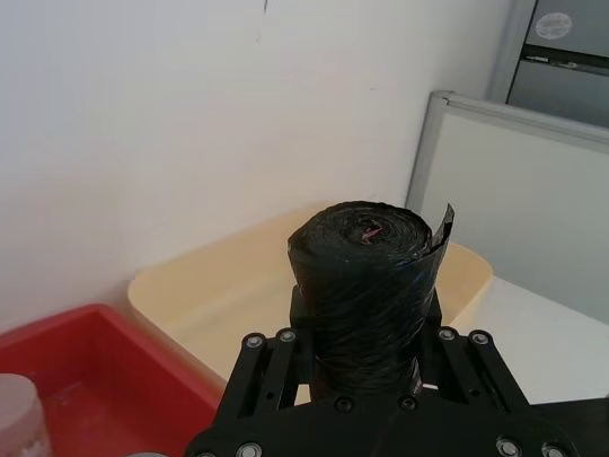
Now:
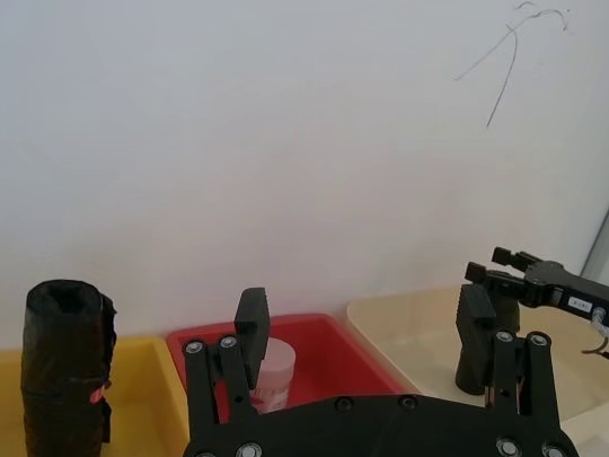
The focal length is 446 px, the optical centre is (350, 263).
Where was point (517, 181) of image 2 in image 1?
[323, 79]
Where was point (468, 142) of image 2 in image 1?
[246, 33]
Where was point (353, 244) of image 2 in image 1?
[108, 200]
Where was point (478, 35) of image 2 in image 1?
out of view
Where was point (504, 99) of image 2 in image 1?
out of view
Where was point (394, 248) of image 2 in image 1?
[177, 193]
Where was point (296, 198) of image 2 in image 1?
out of view
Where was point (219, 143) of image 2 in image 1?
out of view
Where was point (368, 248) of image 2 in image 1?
[135, 201]
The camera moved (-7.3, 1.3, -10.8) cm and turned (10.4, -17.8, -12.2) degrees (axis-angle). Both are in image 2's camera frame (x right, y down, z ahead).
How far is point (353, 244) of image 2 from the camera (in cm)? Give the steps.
Same point in image 1: (108, 200)
Lens distortion: small
Without the rotation = (108, 200) rotated by (-10.4, 17.8, 12.2) degrees = (275, 254)
Shift in x = 275 - 353 = -78 px
Pixels from centre = 275 - 350 = -75 px
Depth = (focal length · move right - pixels from centre · move ahead) / shift = (446 · (-7.3) - (-75) · (-10.8)) / (-78) = (-3255.8 - 810) / (-78) = -4065.8 / (-78) = 52.1 cm
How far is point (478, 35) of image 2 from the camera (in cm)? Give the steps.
Same point in image 1: out of view, so can't triangulate
Estimated depth ≈ 50.7 cm
